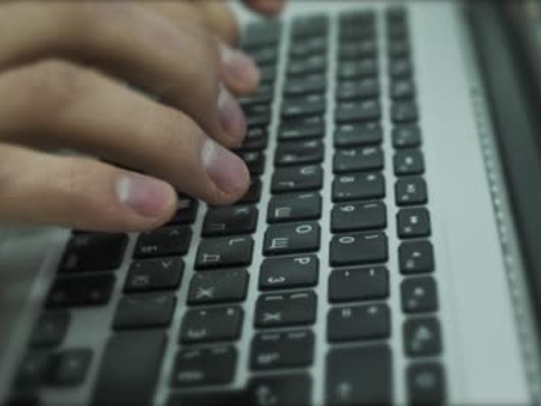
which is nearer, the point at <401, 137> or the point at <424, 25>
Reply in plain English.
It looks like the point at <401, 137> is nearer.
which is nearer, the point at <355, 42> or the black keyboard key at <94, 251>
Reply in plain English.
It looks like the black keyboard key at <94, 251> is nearer.
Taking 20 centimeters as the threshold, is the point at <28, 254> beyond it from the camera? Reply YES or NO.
YES
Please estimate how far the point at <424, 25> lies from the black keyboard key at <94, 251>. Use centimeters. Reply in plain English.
Around 14.0 centimeters, point to point.
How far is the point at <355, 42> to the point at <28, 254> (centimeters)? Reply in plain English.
About 13.2 centimeters apart.
